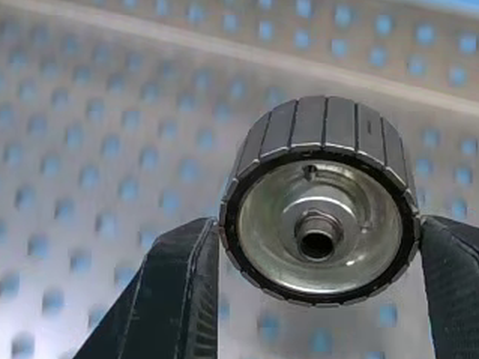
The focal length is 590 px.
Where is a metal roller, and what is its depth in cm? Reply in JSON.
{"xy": [317, 209], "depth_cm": 10.4}
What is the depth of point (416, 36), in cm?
20.5
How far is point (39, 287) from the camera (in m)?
0.16
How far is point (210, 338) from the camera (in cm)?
7.7
